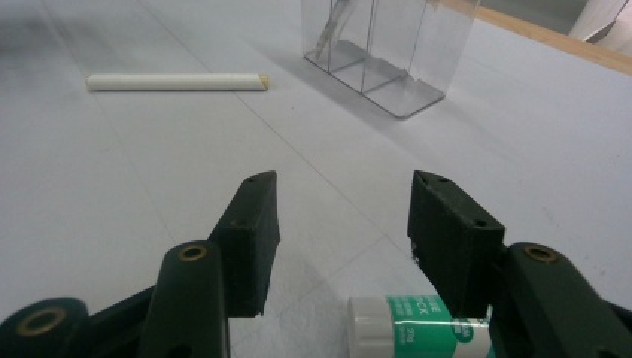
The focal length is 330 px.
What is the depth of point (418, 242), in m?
0.094
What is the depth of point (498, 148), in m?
0.224
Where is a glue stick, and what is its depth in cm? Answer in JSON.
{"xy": [403, 325], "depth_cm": 11.9}
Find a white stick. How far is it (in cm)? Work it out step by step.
Position in the image: (103, 81)
Edge pixels: (85, 82), (267, 82)
Span in the image = 267 − 85 = 182 px
Real span ≈ 14.6 cm
Distance = focal length × real span / span in the image = 330 × 14.6 / 182 = 26.5 cm
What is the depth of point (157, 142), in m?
0.224
